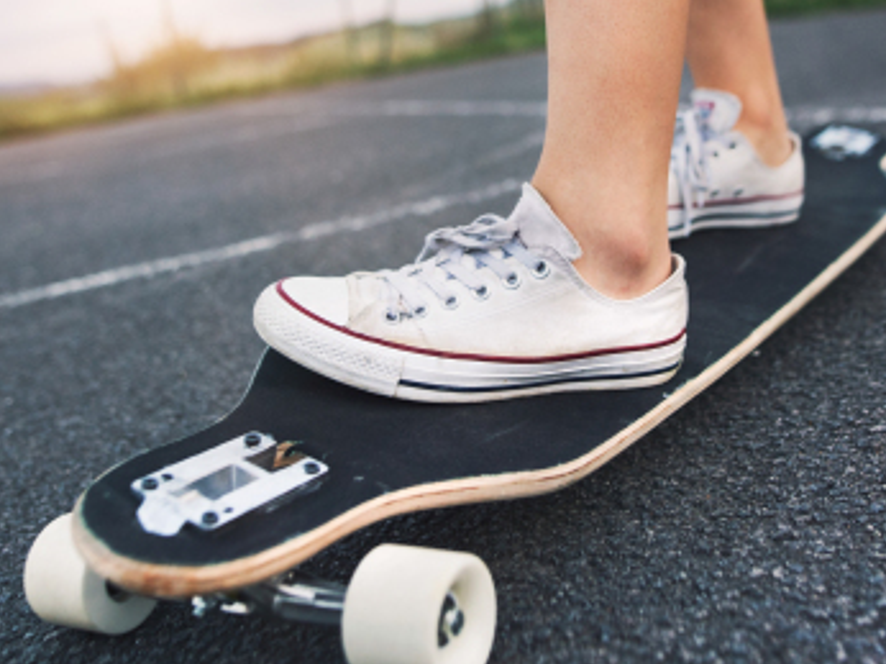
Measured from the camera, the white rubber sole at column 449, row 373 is 0.663 meters away.
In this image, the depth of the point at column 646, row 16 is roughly 0.650 meters.
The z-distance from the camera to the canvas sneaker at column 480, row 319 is 0.663 meters.
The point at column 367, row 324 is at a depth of 0.655 meters.
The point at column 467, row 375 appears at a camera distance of 0.665 meters.
